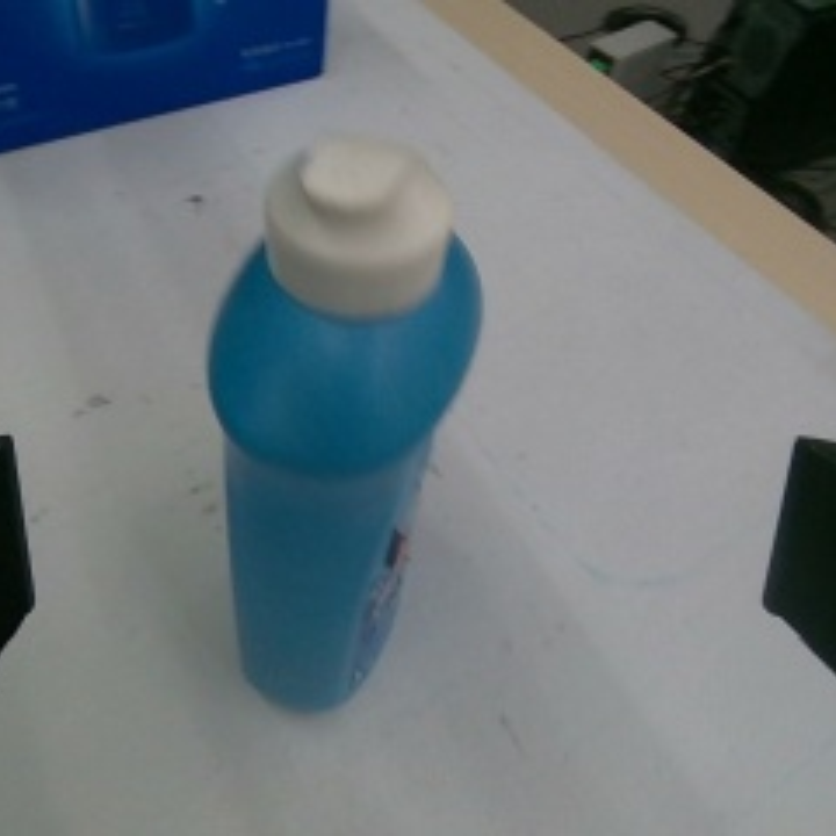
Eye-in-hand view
How far into the scene is the bottle at (350, 311), counting from the camera (meters)? Just the number.
0.124
Confirm or deny: the white cap is wider than 0.05 metres. Write 1 for yes and 0 for no.
0
Guess how far the blue box is from the lens. [meters] Just the number.
0.401
Range to the white cap (meters)? Just the number.
0.112
